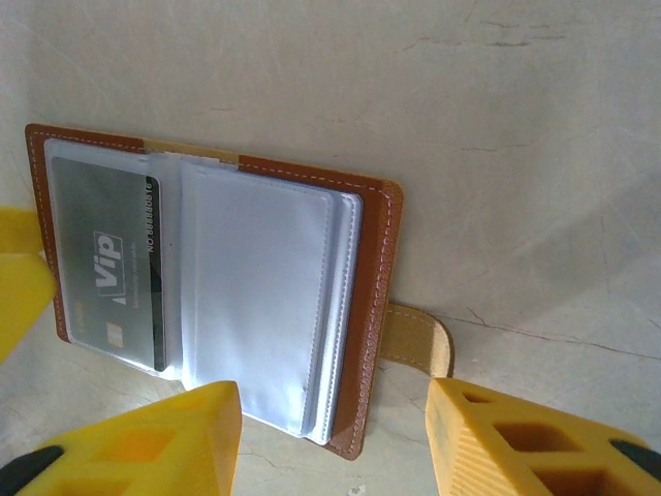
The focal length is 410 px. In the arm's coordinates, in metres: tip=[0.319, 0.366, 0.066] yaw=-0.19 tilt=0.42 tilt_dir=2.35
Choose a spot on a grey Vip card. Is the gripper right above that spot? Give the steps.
Grey Vip card: pixel (106, 209)
Going straight down, the gripper lands at: (378, 327)
Gap right in the picture ≈ -0.109 m
Gap up in the picture ≈ 0.035 m
Picture right, in the arm's axes = (cos(yaw), sin(yaw)) = (cos(-0.19), sin(-0.19)) = (0.982, -0.189)
Picture up, in the arm's axes = (-sin(yaw), cos(yaw)) = (0.189, 0.982)
Move = gap right × picture right + gap up × picture up = -0.109 × (0.982, -0.189) + 0.035 × (0.189, 0.982) = (-0.100, 0.055) m
New position = tip + move = (0.319, 0.366) + (-0.100, 0.055) = (0.219, 0.421) m
Distance to move = √((-0.100)² + 0.055²) = 0.114 m
Lined up (within 0.02 m)? 0.114 ≥ 0.02, so no
